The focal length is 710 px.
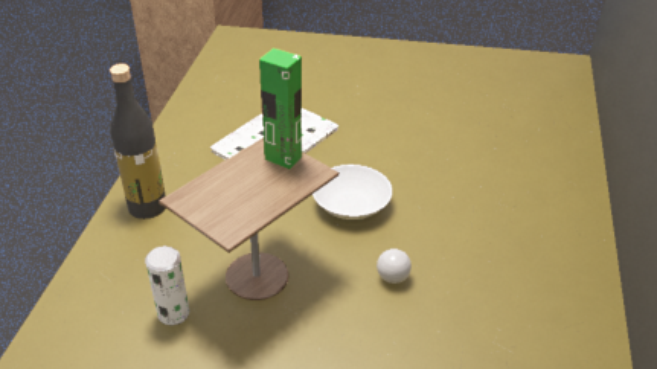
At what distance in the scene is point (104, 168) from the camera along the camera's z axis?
2789 mm

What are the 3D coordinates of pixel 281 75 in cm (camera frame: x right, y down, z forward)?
(-6.9, -15.3, 100.4)

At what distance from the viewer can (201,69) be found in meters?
1.735

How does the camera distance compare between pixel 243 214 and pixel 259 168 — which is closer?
pixel 243 214

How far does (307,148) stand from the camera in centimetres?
147.2

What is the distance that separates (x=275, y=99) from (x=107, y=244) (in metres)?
0.455

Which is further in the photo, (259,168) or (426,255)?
(426,255)

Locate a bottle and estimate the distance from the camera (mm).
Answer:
(136, 150), 1209 mm

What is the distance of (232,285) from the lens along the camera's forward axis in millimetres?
1174

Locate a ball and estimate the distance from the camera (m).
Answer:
(394,266), 1.162 m

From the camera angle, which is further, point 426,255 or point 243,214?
point 426,255

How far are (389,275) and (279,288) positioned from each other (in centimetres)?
18.2

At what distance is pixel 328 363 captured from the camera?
42.02 inches

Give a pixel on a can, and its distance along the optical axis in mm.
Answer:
(168, 285), 1052 mm

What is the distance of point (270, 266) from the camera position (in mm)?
1212

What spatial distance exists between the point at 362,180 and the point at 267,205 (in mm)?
376

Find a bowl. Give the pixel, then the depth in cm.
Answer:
[354, 192], 137.3 cm

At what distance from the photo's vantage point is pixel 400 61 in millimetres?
1764

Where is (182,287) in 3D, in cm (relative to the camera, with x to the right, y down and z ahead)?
(-22.9, 16.0, 107.7)

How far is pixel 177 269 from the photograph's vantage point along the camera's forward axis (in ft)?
3.434

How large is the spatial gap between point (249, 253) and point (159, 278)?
226 mm
